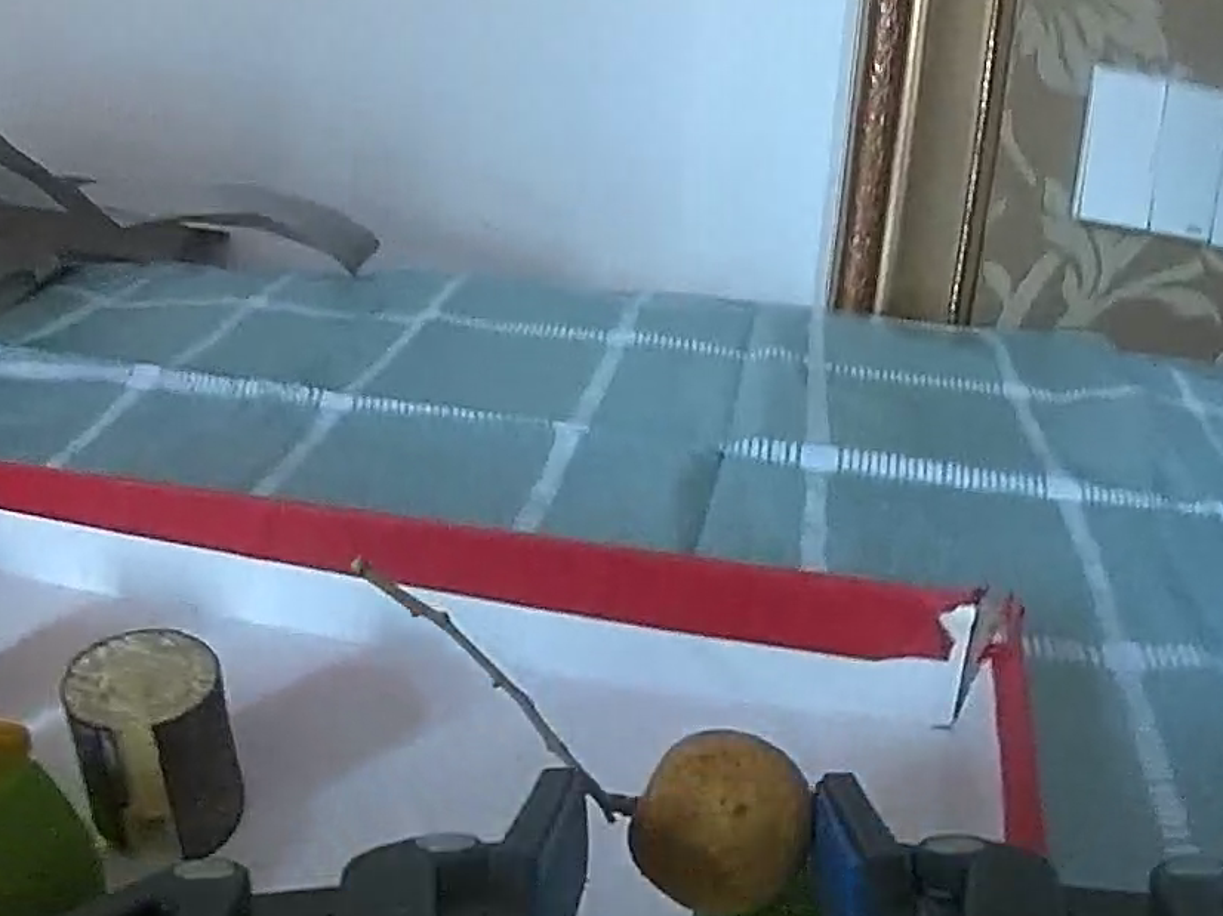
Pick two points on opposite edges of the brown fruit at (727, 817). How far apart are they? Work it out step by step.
True span ≈ 2.3 cm
Edges: (678, 904), (770, 743)
Span in pixels = sqrt((770 - 678)^2 + (904 - 743)^2) = 185 px
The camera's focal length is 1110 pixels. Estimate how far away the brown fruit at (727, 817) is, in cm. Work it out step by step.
Depth = focal length * true span / span in pixels = 1110 * 2.3 / 185 = 13.8 cm
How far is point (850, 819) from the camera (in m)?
0.116
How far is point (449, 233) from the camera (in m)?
0.705
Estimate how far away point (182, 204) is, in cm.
57.7
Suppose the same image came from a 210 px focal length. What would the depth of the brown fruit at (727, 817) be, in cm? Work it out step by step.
Depth = focal length * true span / span in pixels = 210 * 2.3 / 185 = 2.6 cm
